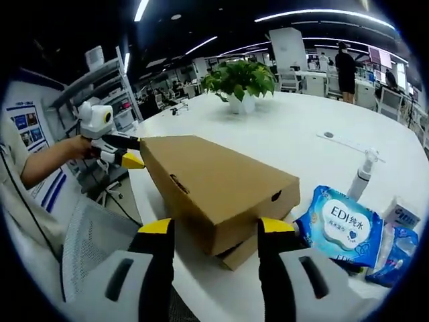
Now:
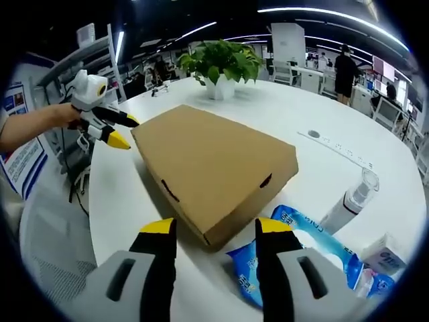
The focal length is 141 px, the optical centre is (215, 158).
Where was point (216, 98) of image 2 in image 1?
[240, 113]
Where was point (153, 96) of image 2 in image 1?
[174, 114]
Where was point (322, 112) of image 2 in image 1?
[332, 114]
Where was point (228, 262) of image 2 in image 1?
hidden
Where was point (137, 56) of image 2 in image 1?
[144, 76]
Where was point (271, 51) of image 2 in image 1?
[273, 58]
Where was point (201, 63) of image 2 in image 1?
[224, 82]
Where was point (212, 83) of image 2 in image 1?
[237, 100]
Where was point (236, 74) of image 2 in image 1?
[257, 90]
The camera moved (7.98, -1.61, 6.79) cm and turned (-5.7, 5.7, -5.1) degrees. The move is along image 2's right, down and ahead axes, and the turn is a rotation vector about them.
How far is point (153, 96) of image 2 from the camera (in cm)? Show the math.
Match in image 1: (174, 114)
Lens distortion: too large to triangulate
Depth ~ 100.8 cm
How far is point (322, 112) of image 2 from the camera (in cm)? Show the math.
Match in image 1: (332, 114)
Lens distortion: too large to triangulate
Depth ~ 44.9 cm
